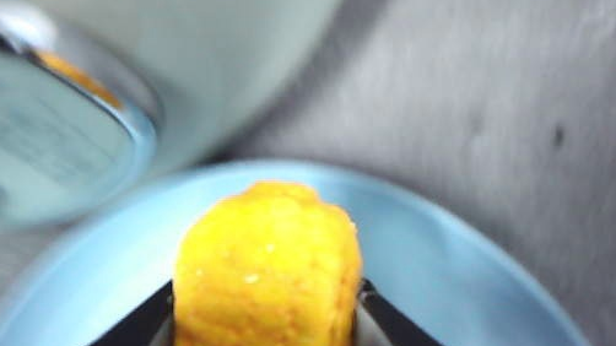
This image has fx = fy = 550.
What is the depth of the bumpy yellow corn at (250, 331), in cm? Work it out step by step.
True size ≈ 3.3 cm
Edge pixels: (176, 328), (350, 336)
Size in the image = √((350 − 176)² + (336 − 328)²) = 174 px
Depth = focal length × true size / size in the image = 550 × 3.3 / 174 = 10.4 cm
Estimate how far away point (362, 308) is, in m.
0.10
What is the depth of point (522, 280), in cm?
14.1
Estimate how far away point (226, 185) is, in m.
0.18
